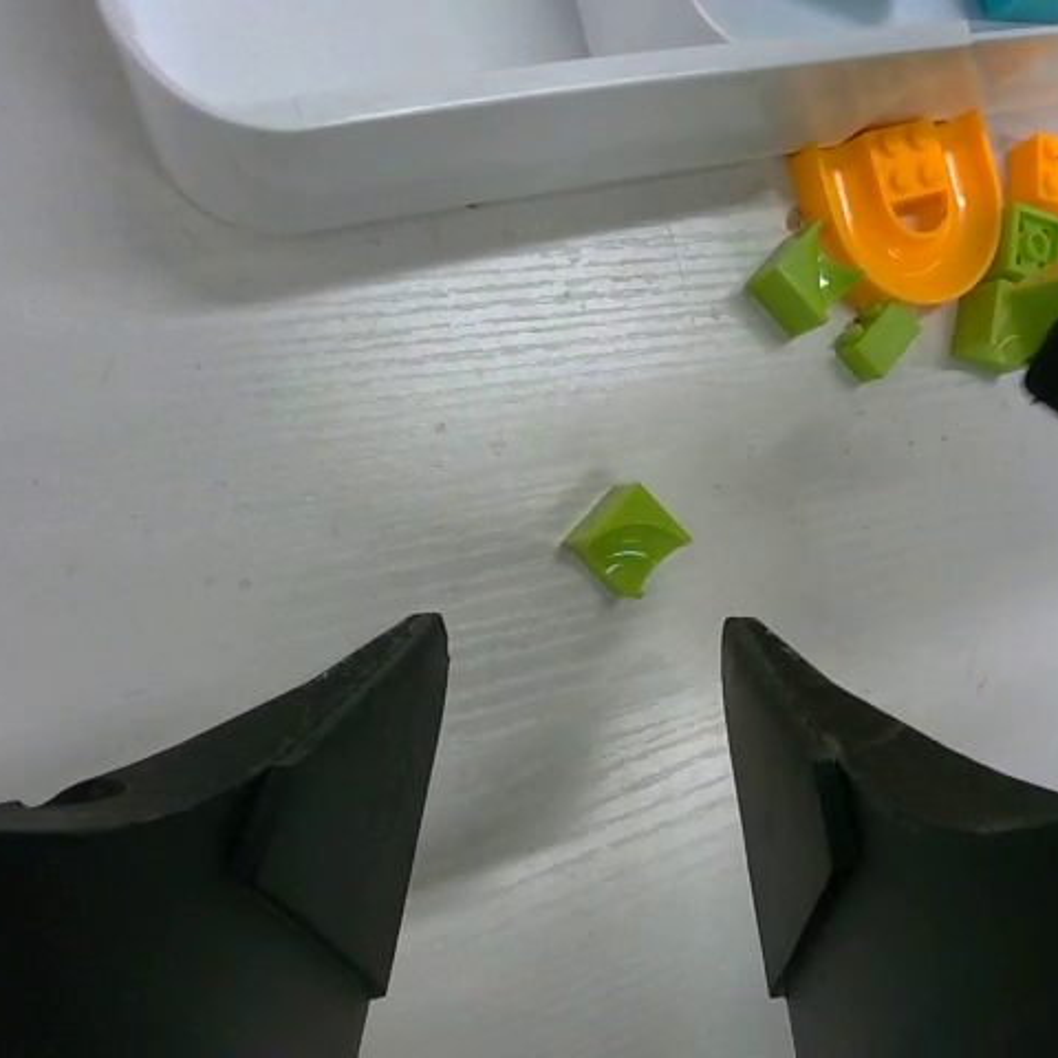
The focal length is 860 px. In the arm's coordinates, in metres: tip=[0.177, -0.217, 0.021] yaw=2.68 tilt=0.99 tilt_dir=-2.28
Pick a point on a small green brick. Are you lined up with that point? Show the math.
Small green brick: at (620, 541)
Spot straight below the gripper: (564, 630)
Error right in the image ~ 0.008 m
Error up in the image ~ 0.017 m
Image right, in the arm's axes = (cos(yaw), sin(yaw)) = (cos(2.68), sin(2.68)) = (-0.895, 0.445)
Image up, in the arm's axes = (-sin(yaw), cos(yaw)) = (-0.445, -0.895)
Move = error right * image right + error up * image up = 0.008 * (-0.895, 0.445) + 0.017 * (-0.445, -0.895) = (-0.015, -0.012) m
Target = tip + move = (0.177, -0.217) + (-0.015, -0.012) = (0.162, -0.229) m
Length of the move = sqrt((-0.015)**2 + (-0.012)**2) = 0.019 m
Lined up (within 0.02 m)? 0.019 < 0.02, so yes
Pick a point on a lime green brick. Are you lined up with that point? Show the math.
Lime green brick: at (880, 336)
Spot straight below the gripper: (564, 630)
Error right in the image ~ 0.069 m
Error up in the image ~ 0.062 m
Image right, in the arm's axes = (cos(yaw), sin(yaw)) = (cos(2.68), sin(2.68)) = (-0.895, 0.445)
Image up, in the arm's axes = (-sin(yaw), cos(yaw)) = (-0.445, -0.895)
Move = error right * image right + error up * image up = 0.069 * (-0.895, 0.445) + 0.062 * (-0.445, -0.895) = (-0.089, -0.025) m
Target = tip + move = (0.177, -0.217) + (-0.089, -0.025) = (0.088, -0.242) m
Length of the move = sqrt((-0.089)**2 + (-0.025)**2) = 0.092 m
Lined up (within 0.02 m)? 0.092 >= 0.02, so no
